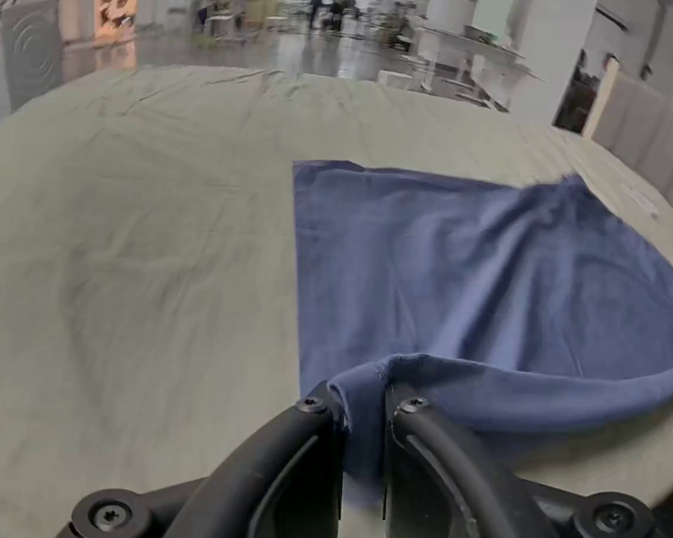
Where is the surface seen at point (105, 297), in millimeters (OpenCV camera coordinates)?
(-193, 28, 237)

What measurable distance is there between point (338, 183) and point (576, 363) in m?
0.338

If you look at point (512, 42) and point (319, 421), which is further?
point (512, 42)

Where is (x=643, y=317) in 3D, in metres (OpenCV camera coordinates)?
(0.408, 0.077, 0.318)

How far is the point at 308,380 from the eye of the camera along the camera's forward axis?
217 millimetres

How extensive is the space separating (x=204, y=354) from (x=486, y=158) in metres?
0.610

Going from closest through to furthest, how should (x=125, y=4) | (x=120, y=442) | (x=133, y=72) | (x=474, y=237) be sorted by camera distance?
(x=120, y=442) → (x=474, y=237) → (x=133, y=72) → (x=125, y=4)

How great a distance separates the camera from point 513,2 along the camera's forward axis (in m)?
2.814

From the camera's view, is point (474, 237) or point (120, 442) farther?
point (474, 237)

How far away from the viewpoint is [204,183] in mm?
376

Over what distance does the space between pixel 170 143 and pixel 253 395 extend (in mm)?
406

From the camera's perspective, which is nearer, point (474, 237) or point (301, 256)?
point (301, 256)

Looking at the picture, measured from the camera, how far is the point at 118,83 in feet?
2.241

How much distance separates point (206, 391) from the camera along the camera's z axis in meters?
0.204

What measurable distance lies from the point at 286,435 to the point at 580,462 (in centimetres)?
24.3

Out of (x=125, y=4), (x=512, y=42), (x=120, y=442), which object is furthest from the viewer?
(x=125, y=4)

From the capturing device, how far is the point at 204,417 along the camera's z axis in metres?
0.191

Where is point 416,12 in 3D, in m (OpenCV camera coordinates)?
(1.671, -5.571, 5.666)

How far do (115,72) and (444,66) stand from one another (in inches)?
217.70

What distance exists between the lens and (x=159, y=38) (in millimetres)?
4288

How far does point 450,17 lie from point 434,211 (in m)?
6.126

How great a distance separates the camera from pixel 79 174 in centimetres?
35.6

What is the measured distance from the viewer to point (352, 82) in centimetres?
90.1
